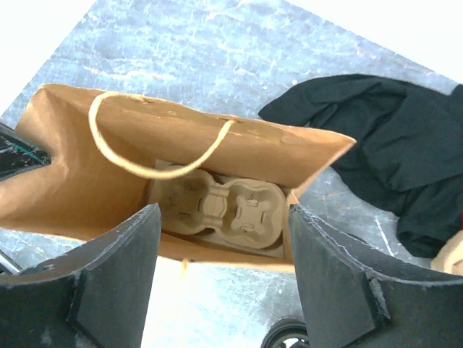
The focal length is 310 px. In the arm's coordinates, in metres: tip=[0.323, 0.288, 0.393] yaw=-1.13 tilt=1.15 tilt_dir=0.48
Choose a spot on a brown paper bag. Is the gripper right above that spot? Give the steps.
Brown paper bag: pixel (69, 199)
Where the gripper would land: (246, 244)
Gap right in the picture ≈ -0.175 m
Gap up in the picture ≈ 0.037 m
Picture right, in the arm's axes = (cos(yaw), sin(yaw)) = (cos(-1.13), sin(-1.13)) = (0.427, -0.904)
Picture up, in the arm's axes = (-sin(yaw), cos(yaw)) = (0.904, 0.427)
Move = gap right × picture right + gap up × picture up = -0.175 × (0.427, -0.904) + 0.037 × (0.904, 0.427) = (-0.041, 0.174) m
Target = tip + move = (0.323, 0.288) + (-0.041, 0.174) = (0.282, 0.462) m
Distance to move = √((-0.041)² + 0.174²) = 0.179 m
Lined up (within 0.02 m)? 0.179 ≥ 0.02, so no
